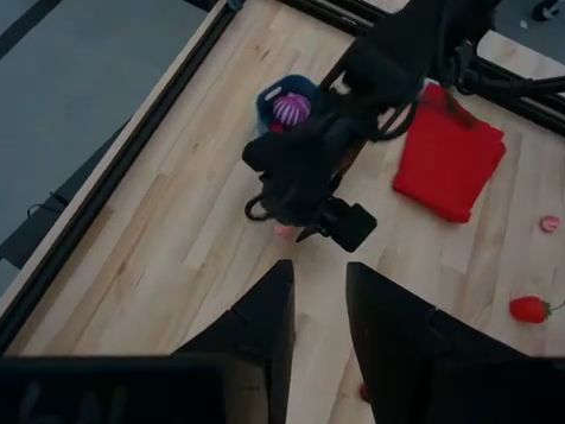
### Could you estimate how far the tupperware at (289,106) is from the camera in millimeters? No need to be exact. Reply in plain English.
From the lens, the tupperware at (289,106) is about 591 millimeters away.

### is the spot at (12,334) nearer to camera compared to the spot at (235,81)
Answer yes or no.
yes

### Give the depth of the spot at (185,283) relative to the camera. Report lengths in millimeters. No need to be exact. Reply in plain English.
In this image, the depth of the spot at (185,283) is roughly 506 millimeters.

### From where this photo was taken, how far away is the spot at (71,225) in millimeters? No need to be exact. Reply in plain English.
The spot at (71,225) sits 491 millimeters from the camera.

